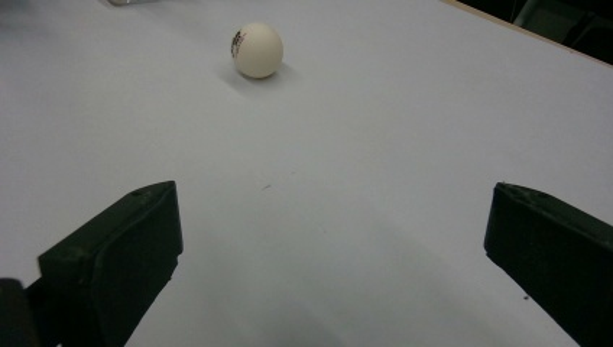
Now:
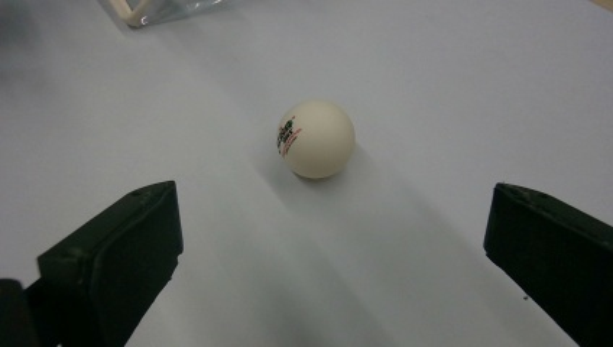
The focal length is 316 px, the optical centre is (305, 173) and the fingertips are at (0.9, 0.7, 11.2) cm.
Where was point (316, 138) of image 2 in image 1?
[257, 41]
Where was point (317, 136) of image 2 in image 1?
[257, 40]
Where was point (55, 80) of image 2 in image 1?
[55, 31]
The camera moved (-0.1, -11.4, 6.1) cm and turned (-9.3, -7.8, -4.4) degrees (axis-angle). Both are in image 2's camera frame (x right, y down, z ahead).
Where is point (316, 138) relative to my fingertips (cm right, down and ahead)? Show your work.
Match in image 1: (257, 41)
Lens distortion: small
With the camera's turn undone = (257, 41) rotated by (9.3, 7.8, 4.4) degrees = (311, -25)
Disparity in y = -25 - 138 = -163 px
Pixels from centre = -25 - 173 = -198 px
Depth = (focal length · move down - pixels from centre · move ahead) / disparity = (316 · (-11.4) - (-198) · 6.1) / (-163) = (-3602.4 - (-1207.8)) / (-163) = -2394.6 / (-163) = 14.7 cm
Right of the camera = (x - centre x) · depth / focal length = (316 - 305) · 14.7 / 316 = 0.5 cm
Down from the camera = (y - centre y) · depth / focal length = (138 - 173) · 14.7 / 316 = -1.6 cm
From the fingertips = (right, down, depth) - fingertips = (0.5, -1.6, 14.7) - (0.9, 0.7, 11.2) = (-0.4, -2.3, 3.5) cm
Is that point where the fingertips would close? no
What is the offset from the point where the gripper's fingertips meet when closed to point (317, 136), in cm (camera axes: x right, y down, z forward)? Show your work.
Match in image 1: (257, 40)
Lens distortion: small
With the camera's turn undone = (257, 40) rotated by (9.3, 7.8, 4.4) degrees = (311, -26)
Disparity in y = -26 - 136 = -162 px
Pixels from centre = -26 - 173 = -199 px
Depth = (focal length · move down - pixels from centre · move ahead) / disparity = (316 · (-11.4) - (-199) · 6.1) / (-162) = (-3602.4 - (-1213.9)) / (-162) = -2388.5 / (-162) = 14.7 cm
Right of the camera = (x - centre x) · depth / focal length = (317 - 305) · 14.7 / 316 = 0.6 cm
Down from the camera = (y - centre y) · depth / focal length = (136 - 173) · 14.7 / 316 = -1.7 cm
From the fingertips = (right, down, depth) - fingertips = (0.6, -1.7, 14.7) - (0.9, 0.7, 11.2) = (-0.3, -2.4, 3.5) cm
Is that point where the fingertips would close? no
